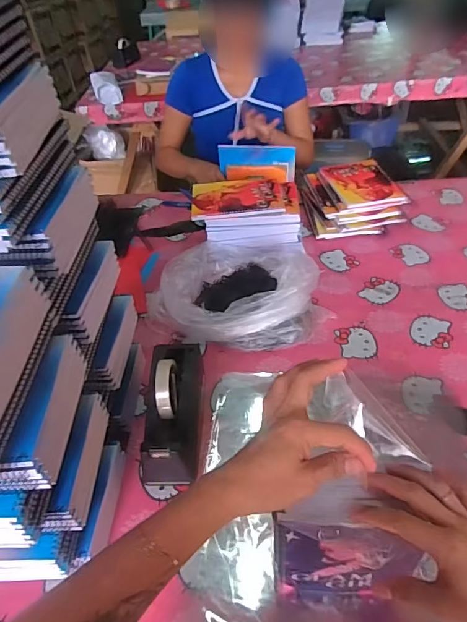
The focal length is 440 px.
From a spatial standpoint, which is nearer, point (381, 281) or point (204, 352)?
point (204, 352)

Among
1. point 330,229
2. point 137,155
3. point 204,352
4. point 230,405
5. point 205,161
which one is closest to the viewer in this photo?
point 230,405

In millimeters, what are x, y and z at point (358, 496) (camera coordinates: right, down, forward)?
(118, 176, 411)

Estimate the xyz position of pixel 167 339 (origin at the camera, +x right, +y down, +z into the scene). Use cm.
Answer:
(-13.2, 5.8, 86.9)

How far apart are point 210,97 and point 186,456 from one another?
1.09 meters

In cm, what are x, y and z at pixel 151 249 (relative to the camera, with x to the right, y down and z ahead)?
(-21.0, -15.8, 111.3)

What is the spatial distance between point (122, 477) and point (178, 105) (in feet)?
3.71

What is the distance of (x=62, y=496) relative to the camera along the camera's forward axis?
18.32 inches

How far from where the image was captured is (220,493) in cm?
35.6

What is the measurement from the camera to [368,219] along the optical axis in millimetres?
1037

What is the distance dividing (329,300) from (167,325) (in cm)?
34.0

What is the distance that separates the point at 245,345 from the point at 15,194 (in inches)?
19.48

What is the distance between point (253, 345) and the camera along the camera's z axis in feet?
2.65

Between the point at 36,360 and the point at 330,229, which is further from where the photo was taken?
the point at 330,229

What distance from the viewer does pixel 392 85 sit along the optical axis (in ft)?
6.56

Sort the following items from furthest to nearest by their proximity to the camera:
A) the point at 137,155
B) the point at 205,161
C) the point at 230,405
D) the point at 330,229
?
the point at 137,155, the point at 205,161, the point at 330,229, the point at 230,405

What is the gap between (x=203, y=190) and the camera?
39.95 inches

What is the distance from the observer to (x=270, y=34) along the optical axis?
1220mm

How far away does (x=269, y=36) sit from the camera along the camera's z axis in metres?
1.22

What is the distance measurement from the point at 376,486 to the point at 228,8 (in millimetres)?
1220

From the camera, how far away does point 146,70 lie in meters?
2.13

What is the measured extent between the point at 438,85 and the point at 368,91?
12.21 inches

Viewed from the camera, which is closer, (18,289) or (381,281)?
(18,289)
